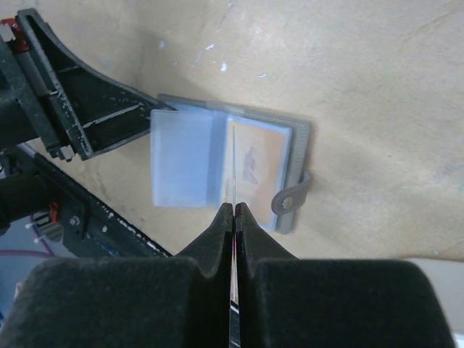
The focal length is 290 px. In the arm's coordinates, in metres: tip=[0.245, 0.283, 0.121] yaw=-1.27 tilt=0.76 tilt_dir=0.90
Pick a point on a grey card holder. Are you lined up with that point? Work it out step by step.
Grey card holder: pixel (291, 197)
Spot straight below the gripper: (296, 164)
Error right in the image ≈ 0.001 m
Error up in the image ≈ -0.024 m
Image right, in the arm's axes = (cos(yaw), sin(yaw)) = (cos(-1.27), sin(-1.27)) = (0.296, -0.955)
Image up, in the arm's axes = (-sin(yaw), cos(yaw)) = (0.955, 0.296)
Move = error right · image right + error up · image up = 0.001 · (0.296, -0.955) + (-0.024) · (0.955, 0.296) = (-0.023, -0.008) m
Goal = tip + move = (0.245, 0.283) + (-0.023, -0.008) = (0.222, 0.275) m
Distance to move = √((-0.023)² + (-0.008)²) = 0.024 m
Lined up (within 0.02 m)? 0.024 ≥ 0.02, so no
